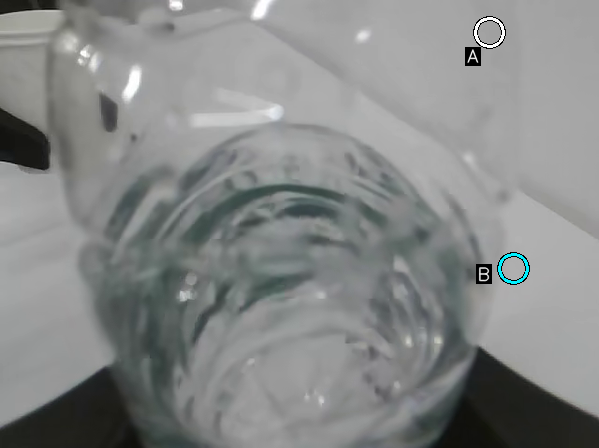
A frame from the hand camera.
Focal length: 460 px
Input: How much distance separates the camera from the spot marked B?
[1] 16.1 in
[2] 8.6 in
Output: 1
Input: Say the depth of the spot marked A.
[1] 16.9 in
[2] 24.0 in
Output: 1
